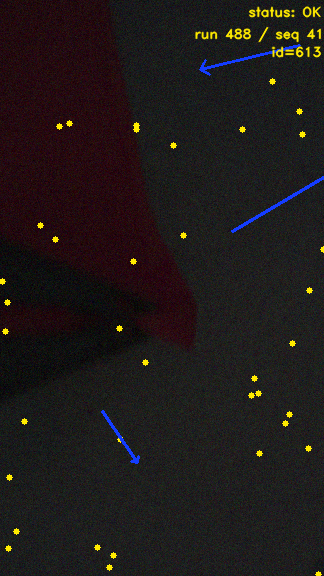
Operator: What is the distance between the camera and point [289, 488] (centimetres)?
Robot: That's 14.1cm.
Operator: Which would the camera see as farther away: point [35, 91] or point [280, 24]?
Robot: Point [280, 24] lies farther out.
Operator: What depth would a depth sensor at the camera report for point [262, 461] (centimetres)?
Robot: About 13.9cm.
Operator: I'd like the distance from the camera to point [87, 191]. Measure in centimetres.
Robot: About 12.9cm from the camera.
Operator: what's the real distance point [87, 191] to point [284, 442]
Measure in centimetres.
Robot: Estimated: 16.8cm.
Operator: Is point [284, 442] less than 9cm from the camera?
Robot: no
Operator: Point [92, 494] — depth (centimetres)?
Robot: Maybe 12.8cm.
